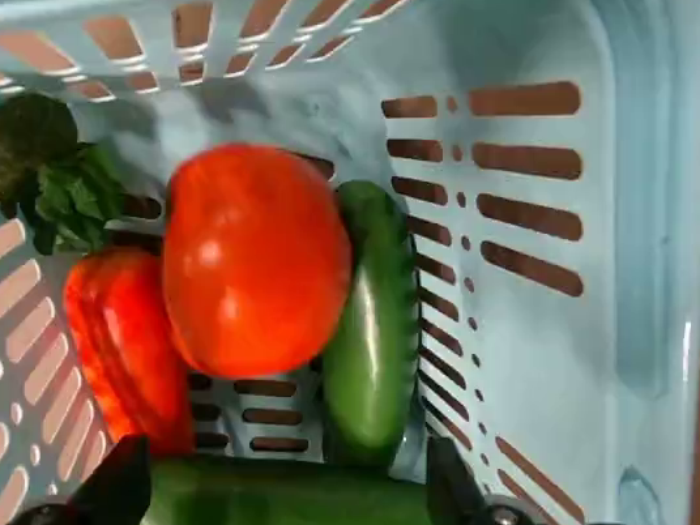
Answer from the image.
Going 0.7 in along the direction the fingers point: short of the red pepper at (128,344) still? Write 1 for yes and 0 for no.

1

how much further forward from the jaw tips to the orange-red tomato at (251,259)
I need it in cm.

1.7

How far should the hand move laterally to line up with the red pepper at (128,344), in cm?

left 6.6

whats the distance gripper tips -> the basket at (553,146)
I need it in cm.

11.4

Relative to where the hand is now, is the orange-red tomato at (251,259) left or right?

left

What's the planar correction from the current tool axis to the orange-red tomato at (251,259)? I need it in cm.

left 1.4 / up 5.6

